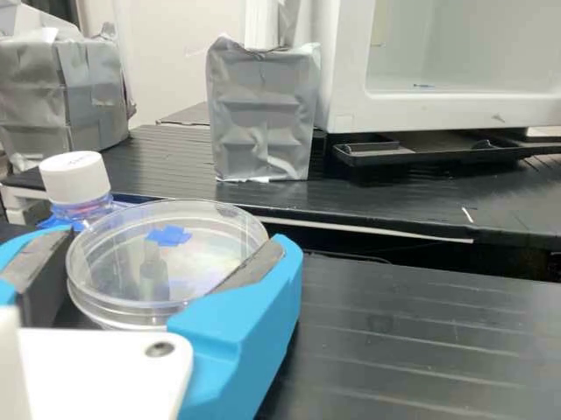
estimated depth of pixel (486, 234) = 27.3 cm
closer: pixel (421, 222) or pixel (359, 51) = Pixel (421, 222)
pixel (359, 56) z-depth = 34.3 cm
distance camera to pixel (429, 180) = 36.7 cm
